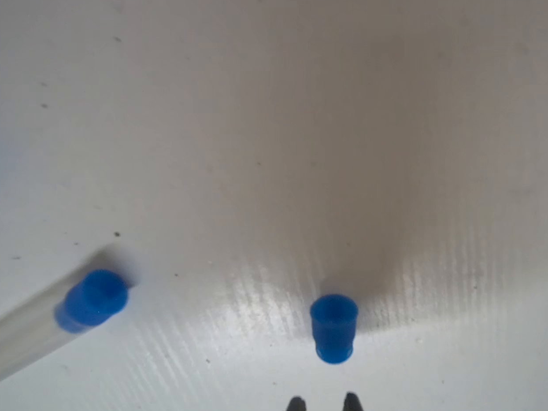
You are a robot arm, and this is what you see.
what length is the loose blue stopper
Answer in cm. Roughly 2.6 centimetres.
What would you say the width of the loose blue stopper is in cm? 1.7 centimetres
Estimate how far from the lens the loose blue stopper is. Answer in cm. That's 10.8 centimetres.
